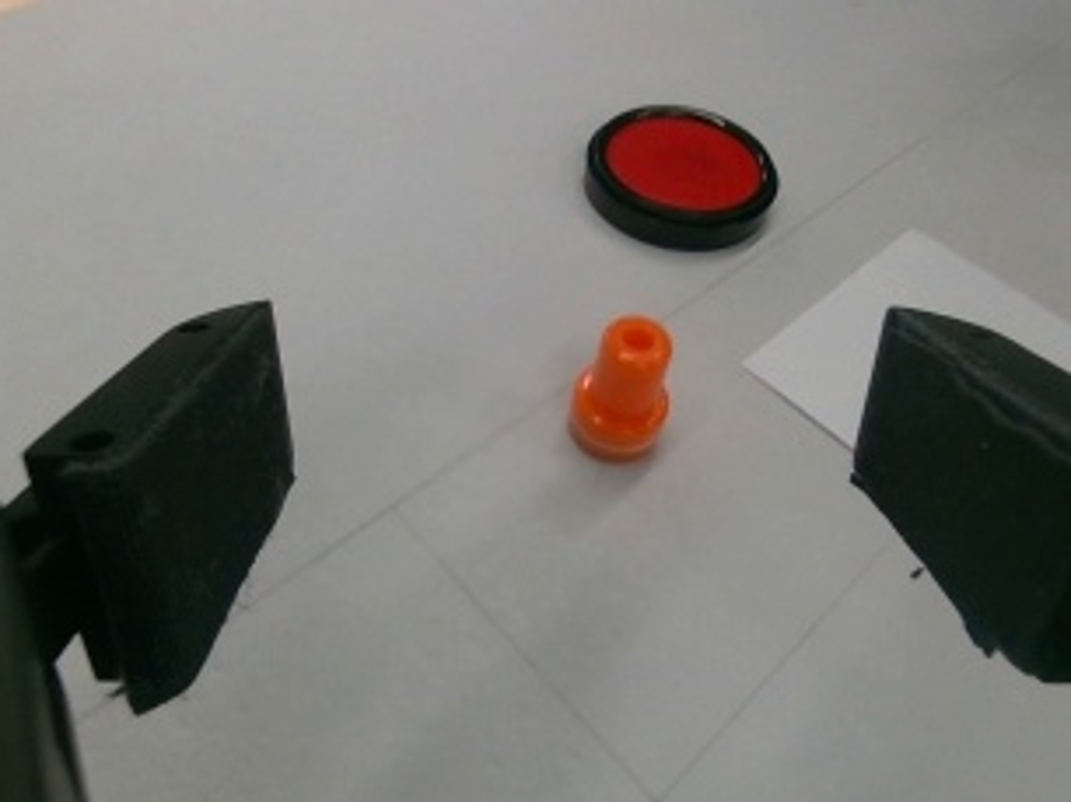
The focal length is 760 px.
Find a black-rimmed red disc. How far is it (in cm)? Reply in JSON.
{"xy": [680, 173], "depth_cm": 26.6}
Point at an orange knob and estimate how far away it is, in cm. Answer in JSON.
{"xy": [621, 401], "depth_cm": 19.3}
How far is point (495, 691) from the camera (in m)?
0.168
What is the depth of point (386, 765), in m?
0.157
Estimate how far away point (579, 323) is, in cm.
23.6
